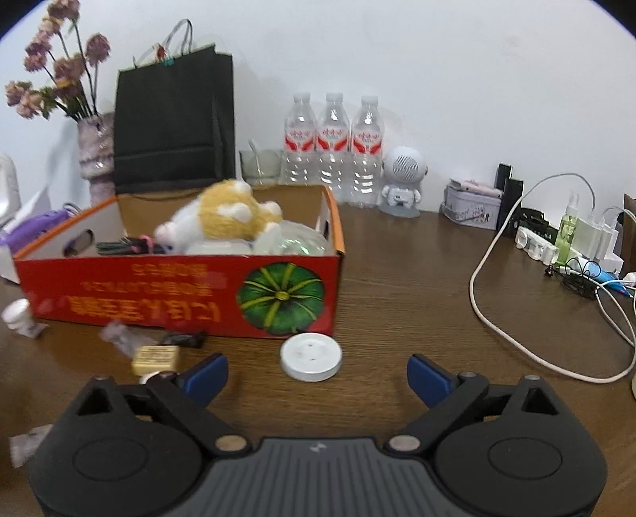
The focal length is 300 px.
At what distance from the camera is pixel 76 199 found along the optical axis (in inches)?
25.71

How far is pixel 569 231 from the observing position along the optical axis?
36.3cm

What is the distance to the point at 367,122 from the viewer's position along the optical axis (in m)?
0.484

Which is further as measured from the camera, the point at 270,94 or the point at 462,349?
the point at 270,94

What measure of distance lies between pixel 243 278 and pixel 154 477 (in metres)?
0.155

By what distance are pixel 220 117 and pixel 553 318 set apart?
0.600m

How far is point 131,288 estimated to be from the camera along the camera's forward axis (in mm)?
190

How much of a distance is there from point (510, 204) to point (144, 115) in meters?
0.735

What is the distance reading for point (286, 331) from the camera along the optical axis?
213 millimetres

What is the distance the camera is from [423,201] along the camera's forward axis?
58.9 centimetres

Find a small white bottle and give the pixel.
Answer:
[18,316]

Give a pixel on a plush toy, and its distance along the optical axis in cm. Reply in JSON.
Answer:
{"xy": [227, 217], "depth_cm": 25.5}

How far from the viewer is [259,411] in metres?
0.163

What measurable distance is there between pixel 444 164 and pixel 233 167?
0.439 meters

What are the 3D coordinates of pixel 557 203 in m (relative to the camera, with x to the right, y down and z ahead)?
(0.582, -0.204, 0.526)

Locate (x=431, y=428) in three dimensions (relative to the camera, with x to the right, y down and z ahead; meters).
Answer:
(0.027, 0.034, 0.061)

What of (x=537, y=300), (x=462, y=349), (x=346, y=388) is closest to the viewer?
(x=346, y=388)

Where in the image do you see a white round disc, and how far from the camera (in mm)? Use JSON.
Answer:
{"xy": [311, 357], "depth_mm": 192}

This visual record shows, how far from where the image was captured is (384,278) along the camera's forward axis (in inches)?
12.44
